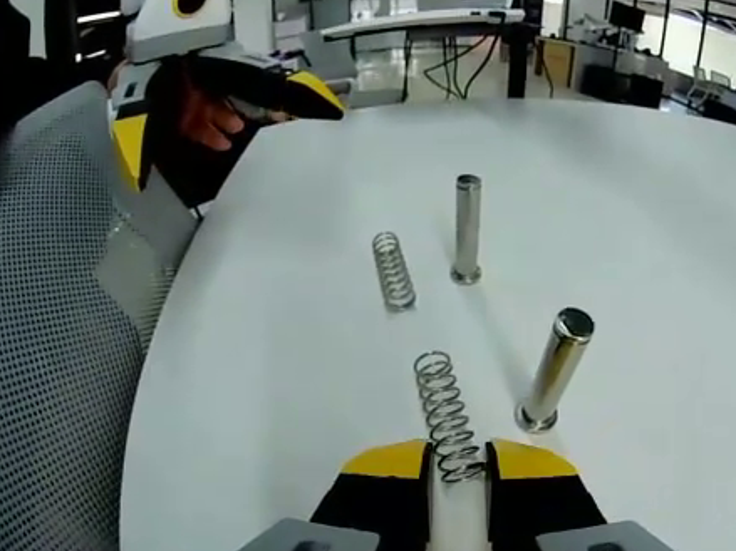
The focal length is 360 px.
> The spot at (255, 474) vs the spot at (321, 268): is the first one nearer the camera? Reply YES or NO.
YES.
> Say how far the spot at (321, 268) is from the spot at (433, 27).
Around 38 cm.
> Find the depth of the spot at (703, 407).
Around 10 cm.
